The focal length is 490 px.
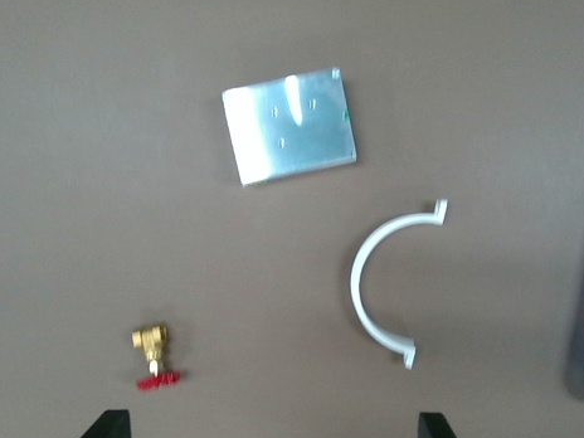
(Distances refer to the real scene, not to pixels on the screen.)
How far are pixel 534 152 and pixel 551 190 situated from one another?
0.166 ft

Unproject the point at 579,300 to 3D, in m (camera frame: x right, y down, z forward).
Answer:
(0.356, 0.100, 0.585)

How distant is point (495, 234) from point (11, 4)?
0.618 m

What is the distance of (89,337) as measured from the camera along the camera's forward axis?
593 millimetres

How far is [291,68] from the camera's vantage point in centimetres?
57.4

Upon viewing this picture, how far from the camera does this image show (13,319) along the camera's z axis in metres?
0.592

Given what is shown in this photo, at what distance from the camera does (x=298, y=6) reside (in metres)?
0.570

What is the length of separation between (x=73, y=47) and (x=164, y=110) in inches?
4.85

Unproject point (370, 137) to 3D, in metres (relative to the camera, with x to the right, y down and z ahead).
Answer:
(0.092, -0.094, 0.577)

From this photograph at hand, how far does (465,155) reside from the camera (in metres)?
0.577

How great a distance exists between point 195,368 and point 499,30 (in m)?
0.538

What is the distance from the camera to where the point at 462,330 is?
58.8 cm

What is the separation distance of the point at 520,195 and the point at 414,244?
13.9 cm

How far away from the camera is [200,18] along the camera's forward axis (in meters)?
0.572

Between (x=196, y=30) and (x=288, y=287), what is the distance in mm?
315

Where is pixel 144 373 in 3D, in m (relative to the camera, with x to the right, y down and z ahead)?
(-0.183, 0.192, 0.596)

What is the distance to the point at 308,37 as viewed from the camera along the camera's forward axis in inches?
22.52

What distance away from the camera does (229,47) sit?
57.3cm
